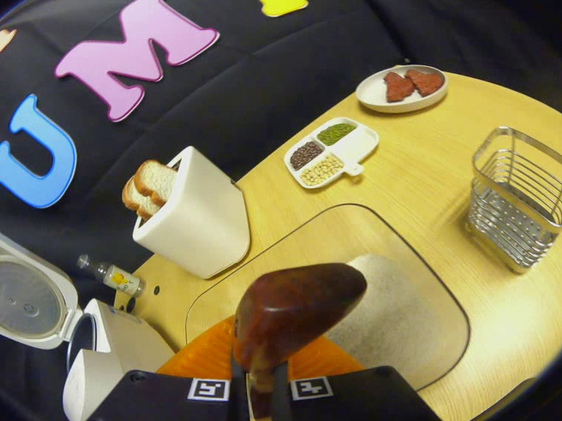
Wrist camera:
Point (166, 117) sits 48.7 cm from the camera.
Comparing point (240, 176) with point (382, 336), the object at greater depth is point (240, 176).
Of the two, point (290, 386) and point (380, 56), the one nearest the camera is point (290, 386).
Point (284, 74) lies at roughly 52.6 cm from the camera.
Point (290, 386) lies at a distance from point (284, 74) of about 66.2 cm.
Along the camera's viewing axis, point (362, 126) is 39.1 cm out.
